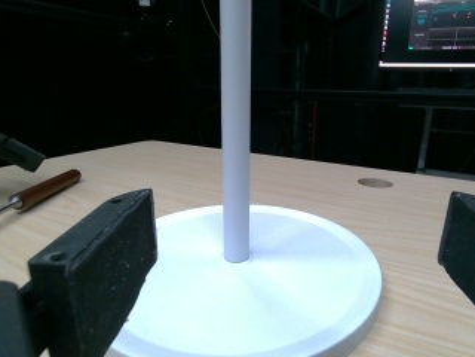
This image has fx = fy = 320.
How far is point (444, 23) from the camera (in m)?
0.66
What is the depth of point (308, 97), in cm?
87.3
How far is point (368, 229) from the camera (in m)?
0.31
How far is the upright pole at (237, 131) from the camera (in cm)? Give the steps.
True size ≈ 1.9 cm
Edges: (221, 131), (250, 131)
Size in pixels = 250 - 221 = 29 px
Depth = focal length * true size / size in pixels = 320 * 1.9 / 29 = 21.0 cm
